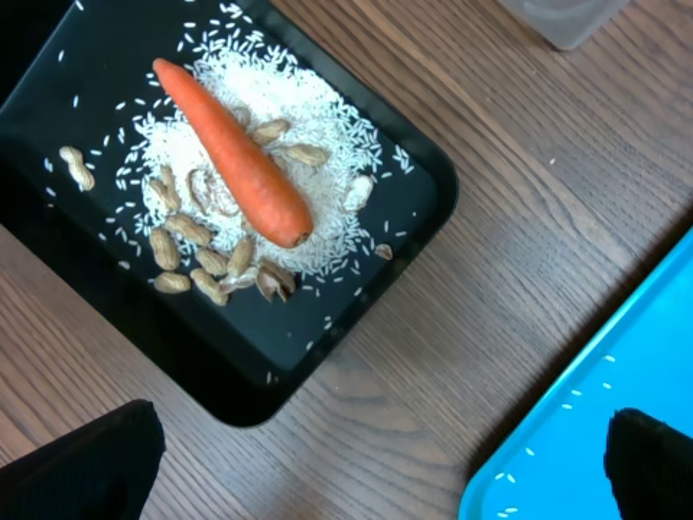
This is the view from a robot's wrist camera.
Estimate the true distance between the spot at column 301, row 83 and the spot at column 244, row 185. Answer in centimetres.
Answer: approx. 7.2 cm
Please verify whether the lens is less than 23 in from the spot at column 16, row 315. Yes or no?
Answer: yes
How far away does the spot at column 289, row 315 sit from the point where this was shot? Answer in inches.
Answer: approx. 11.2 in
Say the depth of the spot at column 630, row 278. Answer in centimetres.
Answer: approx. 24.8 cm
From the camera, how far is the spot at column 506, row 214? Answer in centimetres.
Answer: approx. 25.8 cm
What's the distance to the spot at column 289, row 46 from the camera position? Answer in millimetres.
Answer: approx. 268 mm
